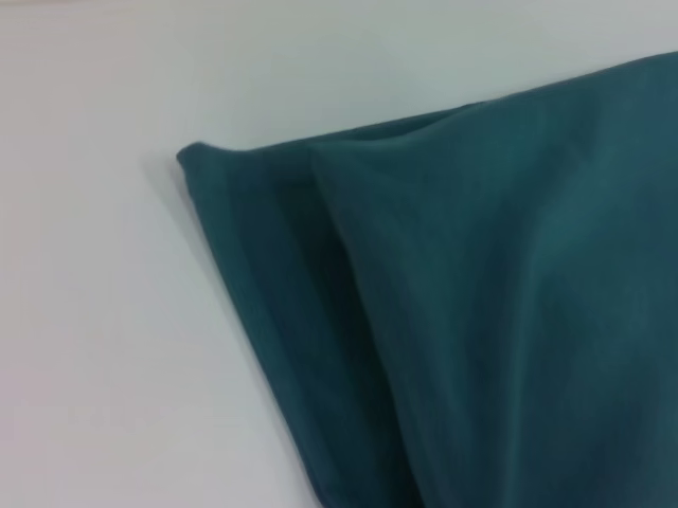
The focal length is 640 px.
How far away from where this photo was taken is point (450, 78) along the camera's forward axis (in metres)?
0.349

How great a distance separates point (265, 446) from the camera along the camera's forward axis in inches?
8.69

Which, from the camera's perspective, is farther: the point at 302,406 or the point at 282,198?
the point at 282,198

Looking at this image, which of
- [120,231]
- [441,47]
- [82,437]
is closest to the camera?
[82,437]

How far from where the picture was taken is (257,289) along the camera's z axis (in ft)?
0.822

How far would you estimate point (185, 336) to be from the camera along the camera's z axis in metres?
0.235

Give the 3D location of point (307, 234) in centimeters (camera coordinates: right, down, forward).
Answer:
(-1.0, -1.0, 26.6)

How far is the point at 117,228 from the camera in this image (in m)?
0.253

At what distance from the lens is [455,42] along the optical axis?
0.366m

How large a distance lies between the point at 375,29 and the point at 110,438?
25.4 centimetres

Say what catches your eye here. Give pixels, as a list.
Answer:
- blue shirt [477, 297]

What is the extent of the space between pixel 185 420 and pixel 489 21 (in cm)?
29.4

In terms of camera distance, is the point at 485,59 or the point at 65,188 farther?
the point at 485,59

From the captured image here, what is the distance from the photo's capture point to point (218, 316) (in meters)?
0.243

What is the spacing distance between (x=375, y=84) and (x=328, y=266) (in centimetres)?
11.9

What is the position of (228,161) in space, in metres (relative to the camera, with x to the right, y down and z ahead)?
(-0.044, -0.042, 0.277)

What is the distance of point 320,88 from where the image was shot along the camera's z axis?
32.0cm

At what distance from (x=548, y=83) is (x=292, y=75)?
0.486 ft
